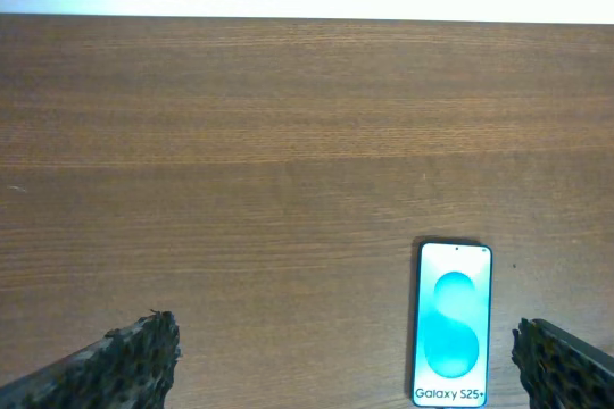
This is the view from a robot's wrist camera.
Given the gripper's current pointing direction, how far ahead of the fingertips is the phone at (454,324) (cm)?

About 20.5cm.

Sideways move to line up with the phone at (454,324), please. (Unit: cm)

10.0cm right.

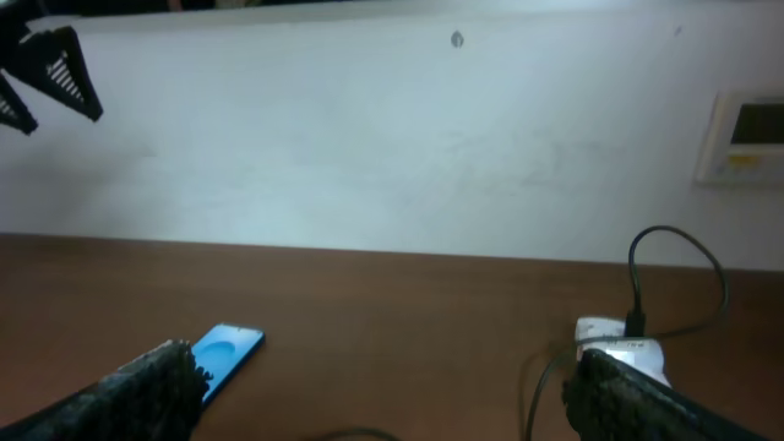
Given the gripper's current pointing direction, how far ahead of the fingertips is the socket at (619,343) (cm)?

About 22.4cm.

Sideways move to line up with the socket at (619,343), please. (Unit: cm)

21.9cm right.

